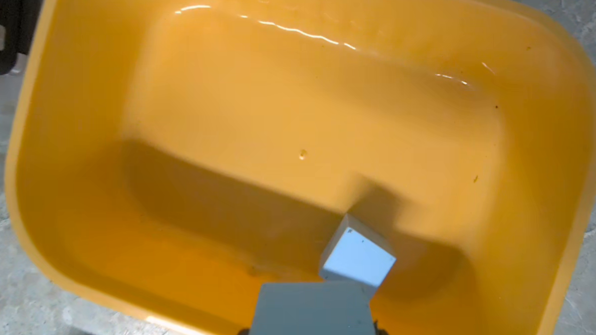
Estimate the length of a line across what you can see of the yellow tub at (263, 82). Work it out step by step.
Real size: about 25.6 cm
Edge pixels: (28, 62), (580, 243)
Size in pixels = sqrt((580 - 28)^2 + (243 - 62)^2) = 581 px
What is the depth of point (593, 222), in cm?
20.4
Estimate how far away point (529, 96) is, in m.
0.170
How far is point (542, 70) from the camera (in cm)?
15.5
